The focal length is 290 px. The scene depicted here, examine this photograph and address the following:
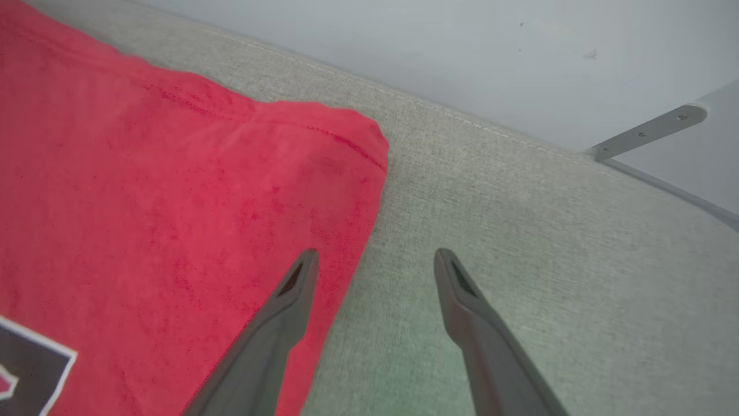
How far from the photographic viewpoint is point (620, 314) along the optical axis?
0.571 feet

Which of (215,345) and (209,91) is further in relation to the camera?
(209,91)

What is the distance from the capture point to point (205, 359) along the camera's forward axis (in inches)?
5.49

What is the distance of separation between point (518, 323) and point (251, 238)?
0.16 meters

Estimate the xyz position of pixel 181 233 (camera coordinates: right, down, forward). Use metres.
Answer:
(-0.103, 0.014, 0.155)

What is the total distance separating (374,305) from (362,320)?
0.033ft

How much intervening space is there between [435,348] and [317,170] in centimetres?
11.8

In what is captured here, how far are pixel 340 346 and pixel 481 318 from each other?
0.302ft

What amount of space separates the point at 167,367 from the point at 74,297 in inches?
2.38

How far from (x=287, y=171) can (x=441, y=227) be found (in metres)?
0.10

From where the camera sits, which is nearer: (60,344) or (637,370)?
(60,344)

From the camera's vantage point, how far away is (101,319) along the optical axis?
0.14 metres

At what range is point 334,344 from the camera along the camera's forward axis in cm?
14.8

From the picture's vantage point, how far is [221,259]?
0.501ft

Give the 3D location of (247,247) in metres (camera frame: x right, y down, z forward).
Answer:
(-0.065, 0.021, 0.155)

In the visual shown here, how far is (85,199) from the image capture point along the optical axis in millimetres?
150

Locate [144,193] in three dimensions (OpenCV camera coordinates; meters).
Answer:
(-0.123, -0.008, 0.154)

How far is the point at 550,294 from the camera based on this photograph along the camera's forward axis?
0.17 meters

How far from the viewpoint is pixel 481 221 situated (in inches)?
6.71

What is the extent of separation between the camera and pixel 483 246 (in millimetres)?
168
